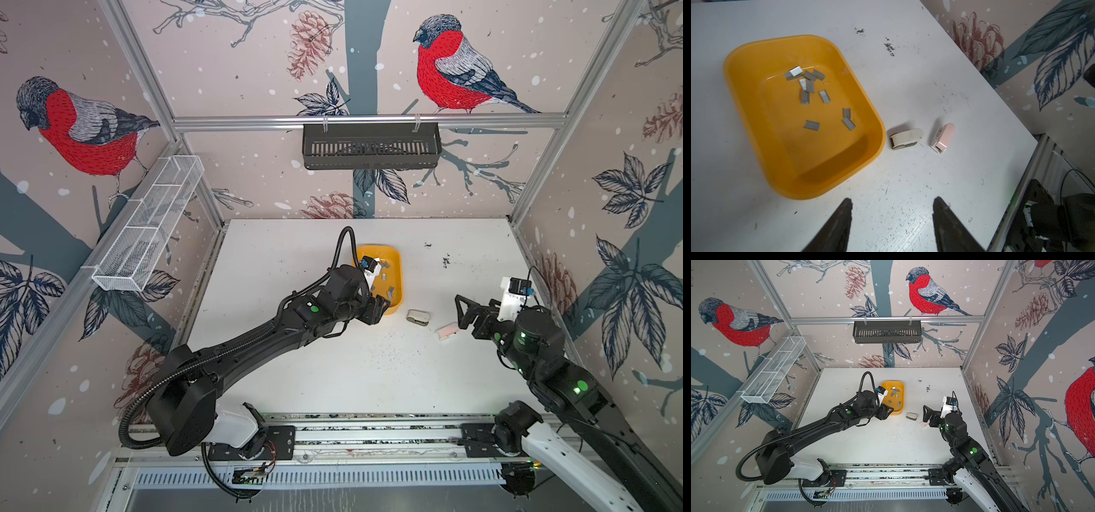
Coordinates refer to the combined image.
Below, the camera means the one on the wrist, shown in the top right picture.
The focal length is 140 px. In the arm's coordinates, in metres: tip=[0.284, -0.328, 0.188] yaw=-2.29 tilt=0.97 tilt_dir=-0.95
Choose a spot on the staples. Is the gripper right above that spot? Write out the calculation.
Staples: at (810, 86)
Going straight down, the gripper lands at: (857, 202)
Offset right in the picture ~ -0.114 m
Offset up in the picture ~ 0.193 m
Picture right, in the arm's axes = (cos(yaw), sin(yaw)) = (cos(-2.29), sin(-2.29)) = (-0.659, -0.752)
Picture up, in the arm's axes = (-sin(yaw), cos(yaw)) = (0.752, -0.659)
Move = offset right * picture right + offset up * picture up = -0.114 * (-0.659, -0.752) + 0.193 * (0.752, -0.659) = (0.220, -0.041) m
Target = tip + move = (0.284, -0.328) + (0.220, -0.041) = (0.504, -0.369) m
Distance to move = sqrt(0.220**2 + (-0.041)**2) = 0.224 m
Lined up (within 0.02 m)? 0.224 >= 0.02, so no
